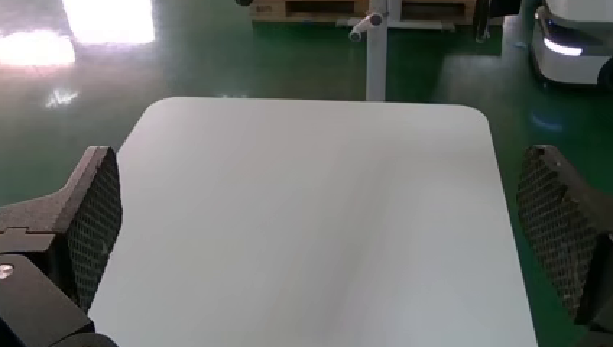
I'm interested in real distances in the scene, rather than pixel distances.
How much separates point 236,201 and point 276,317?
0.572ft

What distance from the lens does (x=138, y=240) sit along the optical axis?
0.709 metres

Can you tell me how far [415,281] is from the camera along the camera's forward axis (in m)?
0.681

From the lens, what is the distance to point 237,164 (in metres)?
0.821

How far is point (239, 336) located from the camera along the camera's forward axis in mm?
618

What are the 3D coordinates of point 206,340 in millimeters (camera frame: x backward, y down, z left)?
(-613, 160, 98)

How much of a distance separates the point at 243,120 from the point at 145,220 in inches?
9.24

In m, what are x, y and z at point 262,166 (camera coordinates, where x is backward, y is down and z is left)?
(-0.816, -0.009, 0.058)

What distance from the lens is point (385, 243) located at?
720 mm

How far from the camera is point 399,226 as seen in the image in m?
0.742

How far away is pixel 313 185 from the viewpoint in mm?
792

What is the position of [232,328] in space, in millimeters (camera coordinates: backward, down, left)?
(-626, 152, 74)

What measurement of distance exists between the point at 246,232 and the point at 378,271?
154mm

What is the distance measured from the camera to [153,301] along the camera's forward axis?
64.6 cm

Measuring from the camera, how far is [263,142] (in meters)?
0.860
